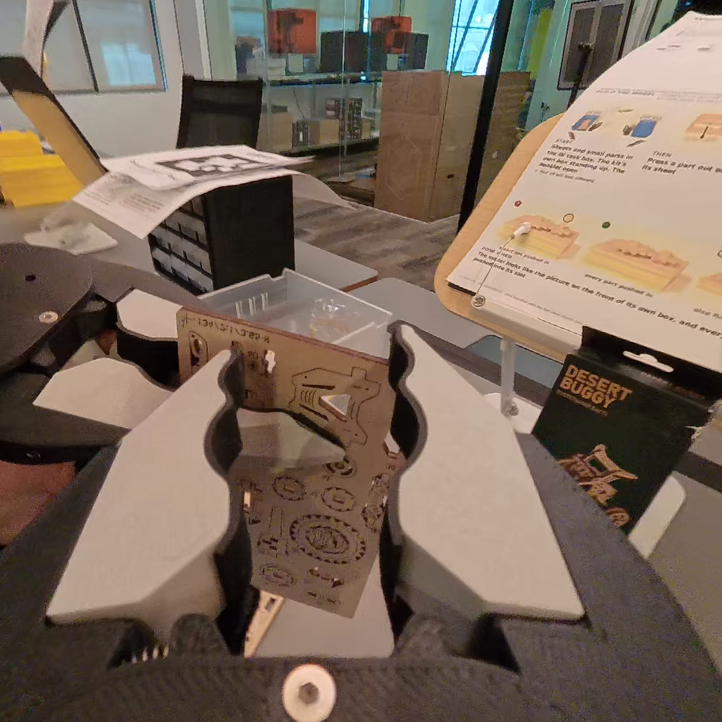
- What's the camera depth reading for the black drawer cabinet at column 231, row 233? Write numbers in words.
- six hundred ninety-three millimetres
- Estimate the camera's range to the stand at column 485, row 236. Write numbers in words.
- four hundred eighty-six millimetres
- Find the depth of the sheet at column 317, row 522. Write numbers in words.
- one hundred sixty-nine millimetres
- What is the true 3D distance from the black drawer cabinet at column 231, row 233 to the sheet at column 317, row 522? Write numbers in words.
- six hundred thirteen millimetres
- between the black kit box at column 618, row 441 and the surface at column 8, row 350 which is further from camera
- the black kit box at column 618, row 441
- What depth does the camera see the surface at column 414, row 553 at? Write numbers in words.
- seventy millimetres
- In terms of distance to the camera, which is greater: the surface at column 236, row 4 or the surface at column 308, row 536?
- the surface at column 236, row 4
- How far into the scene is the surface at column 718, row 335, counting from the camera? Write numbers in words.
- three hundred fifty-eight millimetres
